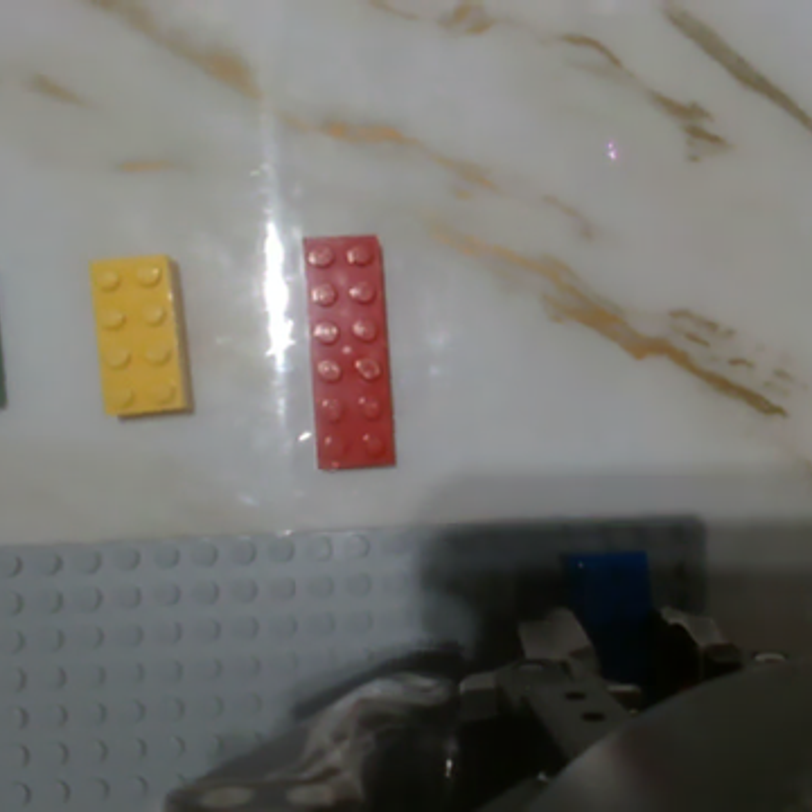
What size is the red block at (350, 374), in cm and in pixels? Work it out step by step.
Actual span ~ 4.8 cm
Edge pixels: (342, 238), (357, 468)
Apparent span = sqrt((357 - 342)**2 + (468 - 238)**2) = 230 px
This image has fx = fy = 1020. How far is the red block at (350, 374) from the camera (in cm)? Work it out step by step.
Depth = focal length * actual span / apparent span = 1020 * 4.8 / 230 = 21.3 cm
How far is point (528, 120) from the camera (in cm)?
22.3
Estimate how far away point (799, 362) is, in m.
0.225
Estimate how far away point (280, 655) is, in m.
0.216
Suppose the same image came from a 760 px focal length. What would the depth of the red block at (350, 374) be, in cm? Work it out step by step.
Depth = focal length * actual span / apparent span = 760 * 4.8 / 230 = 15.9 cm
